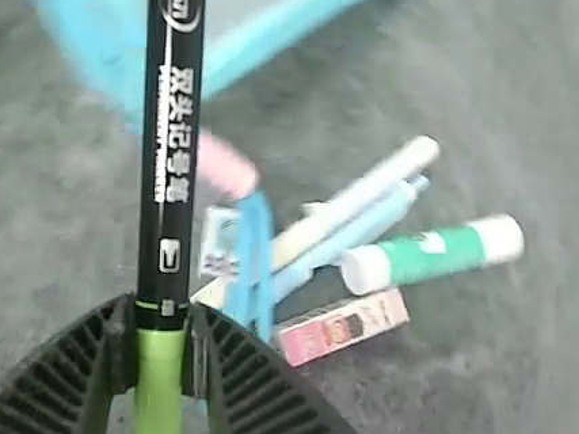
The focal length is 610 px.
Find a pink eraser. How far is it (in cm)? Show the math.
Position in the image: (342, 326)
Edges: (336, 307), (349, 345)
Apparent size = √((349 - 336)² + (345 - 307)²) = 40 px
Real size ≈ 1.7 cm
Distance from the camera = focal length · real size / apparent size = 610 · 1.7 / 40 = 25.9 cm
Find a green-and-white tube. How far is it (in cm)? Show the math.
Position in the image: (442, 251)
Edges: (426, 232), (436, 276)
Apparent size = √((436 - 426)² + (276 - 232)²) = 45 px
Real size ≈ 2.0 cm
Distance from the camera = focal length · real size / apparent size = 610 · 2.0 / 45 = 27.1 cm
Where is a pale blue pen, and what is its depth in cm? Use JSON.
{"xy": [351, 231], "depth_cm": 26.8}
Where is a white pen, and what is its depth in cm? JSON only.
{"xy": [351, 195], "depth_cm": 27.0}
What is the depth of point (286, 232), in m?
0.266
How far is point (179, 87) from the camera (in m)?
0.122
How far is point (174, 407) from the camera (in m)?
0.133
